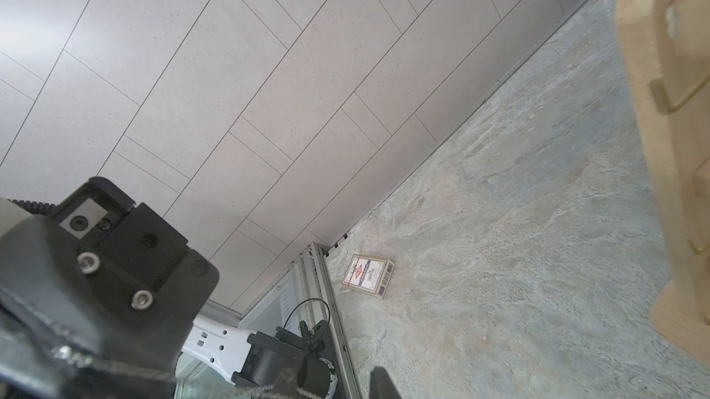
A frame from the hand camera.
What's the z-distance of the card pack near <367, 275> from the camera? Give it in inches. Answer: The card pack near <367, 275> appears at a camera distance of 20.8 inches.
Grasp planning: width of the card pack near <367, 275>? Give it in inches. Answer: The width across the card pack near <367, 275> works out to 2.3 inches.
